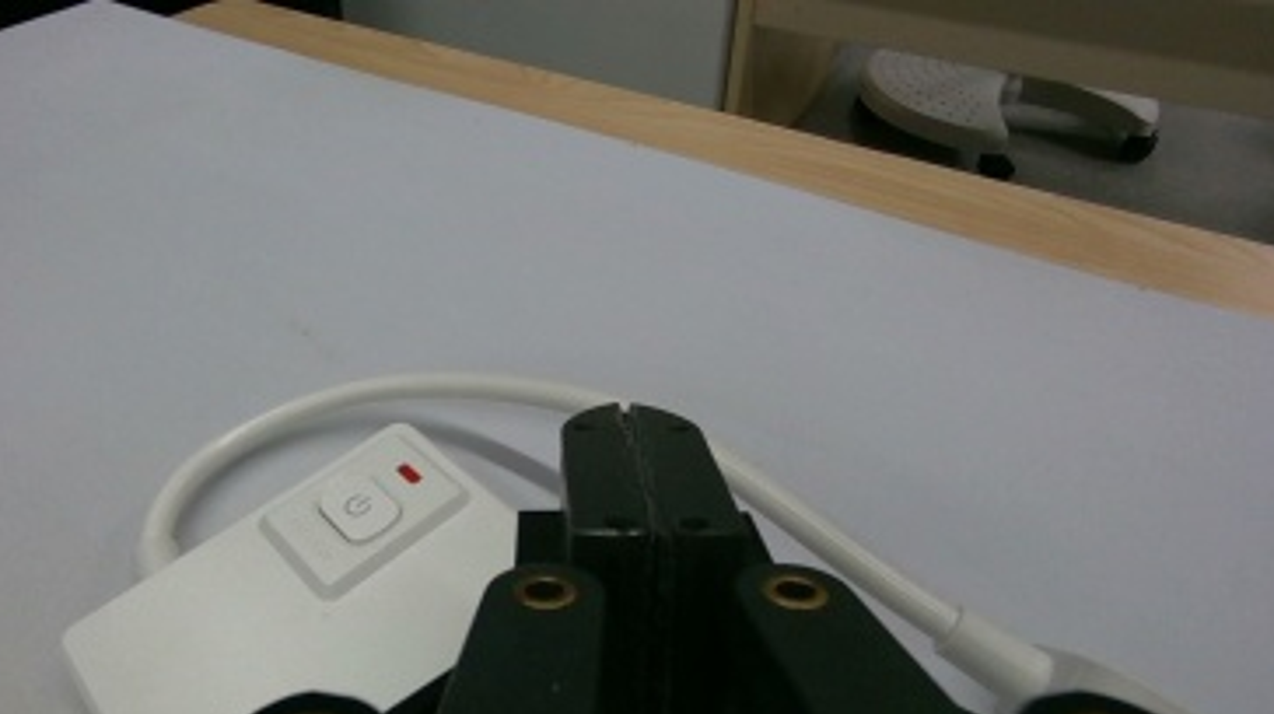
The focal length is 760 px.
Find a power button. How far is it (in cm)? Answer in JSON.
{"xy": [355, 505], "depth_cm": 16.4}
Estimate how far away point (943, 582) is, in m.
0.180
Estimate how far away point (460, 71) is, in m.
0.446
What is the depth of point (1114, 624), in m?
0.172
